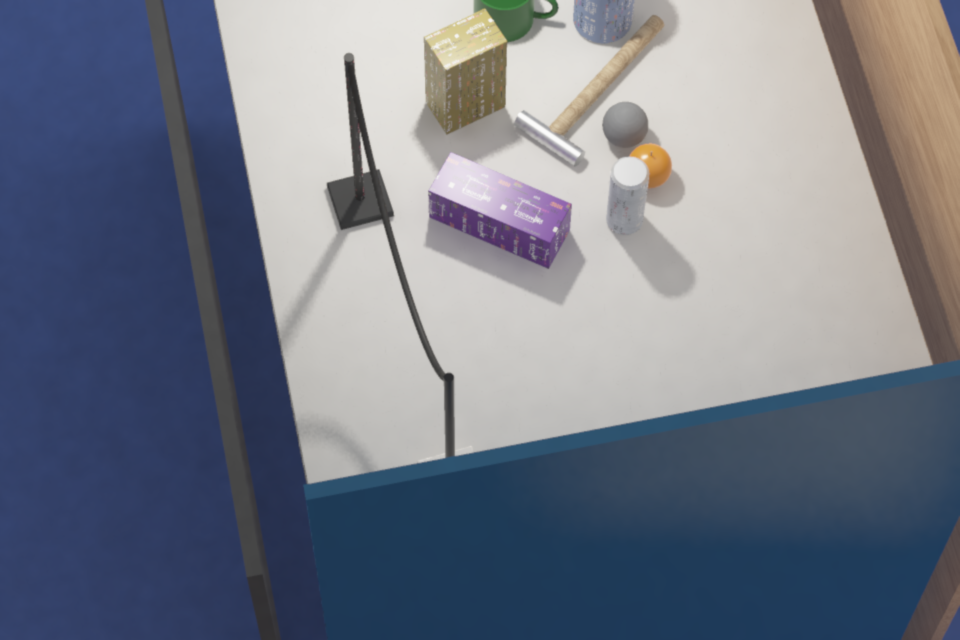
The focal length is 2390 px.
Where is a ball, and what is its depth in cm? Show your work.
Location: (625, 124)
Edges: (615, 145), (635, 104)
Size in the image = √((635 - 615)² + (145 - 104)²) = 46 px
True size ≈ 6.5 cm
Depth = focal length · true size / size in the image = 2390 · 6.5 / 46 = 337.7 cm
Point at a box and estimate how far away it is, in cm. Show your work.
Location: (499, 210)
Edges: (434, 182), (565, 238)
Size in the image = √((565 - 434)² + (238 - 182)²) = 142 px
True size ≈ 20.0 cm
Depth = focal length · true size / size in the image = 2390 · 20.0 / 142 = 336.6 cm
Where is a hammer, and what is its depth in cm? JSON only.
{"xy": [586, 97], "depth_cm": 345.6}
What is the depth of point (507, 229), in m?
3.31
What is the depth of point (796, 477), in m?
3.08
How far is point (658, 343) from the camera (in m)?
3.30
